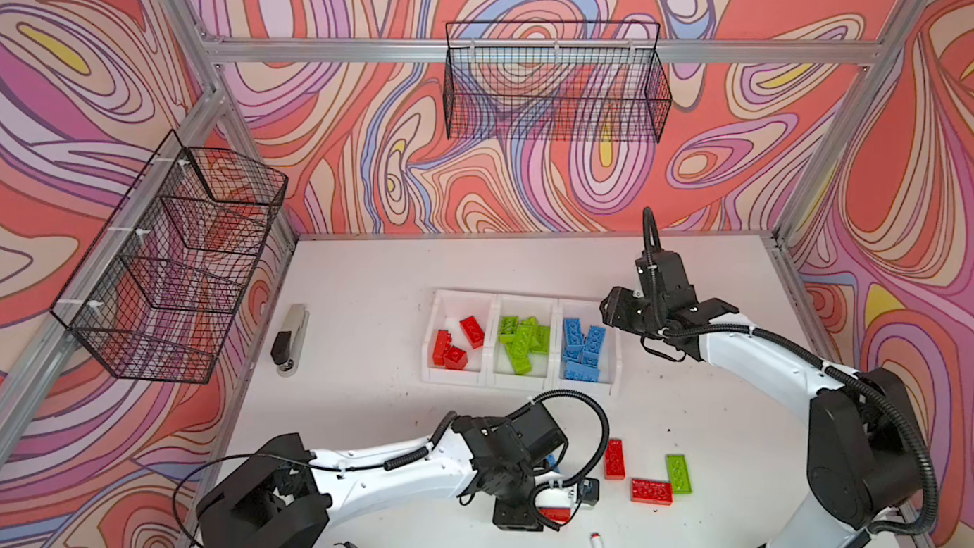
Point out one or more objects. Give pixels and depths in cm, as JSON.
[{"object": "black grey stapler", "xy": [286, 349], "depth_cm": 99.0}]
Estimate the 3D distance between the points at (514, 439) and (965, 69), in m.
0.860
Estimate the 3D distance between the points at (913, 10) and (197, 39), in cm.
120.8
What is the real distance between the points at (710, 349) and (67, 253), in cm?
82.0
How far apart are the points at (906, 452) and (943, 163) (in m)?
0.569
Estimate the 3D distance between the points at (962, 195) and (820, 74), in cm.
35.6
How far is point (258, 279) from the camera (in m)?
1.143
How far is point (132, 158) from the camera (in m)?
0.763
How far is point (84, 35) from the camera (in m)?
0.684
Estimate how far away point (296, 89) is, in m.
0.993
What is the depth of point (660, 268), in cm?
72.0
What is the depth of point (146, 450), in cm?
78.7
